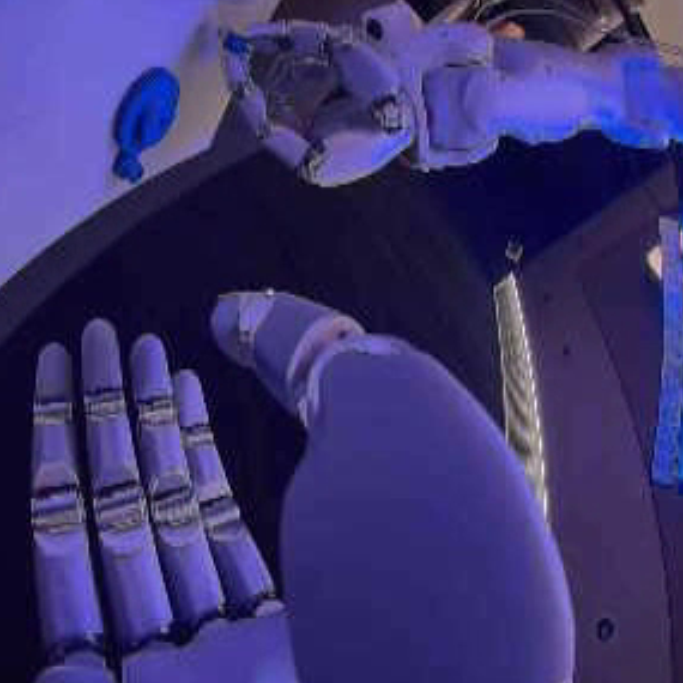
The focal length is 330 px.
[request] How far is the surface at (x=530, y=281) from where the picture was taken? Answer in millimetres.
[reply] It's about 2710 millimetres away.
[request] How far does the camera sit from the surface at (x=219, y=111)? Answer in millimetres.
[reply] Around 328 millimetres.
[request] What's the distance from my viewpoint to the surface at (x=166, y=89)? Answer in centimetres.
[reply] I'd say 19.9 centimetres.
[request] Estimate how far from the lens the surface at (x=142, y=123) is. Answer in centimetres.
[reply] I'd estimate 19.7 centimetres.
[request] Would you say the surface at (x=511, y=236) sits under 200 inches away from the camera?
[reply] Yes
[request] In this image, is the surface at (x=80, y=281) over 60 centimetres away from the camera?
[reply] No
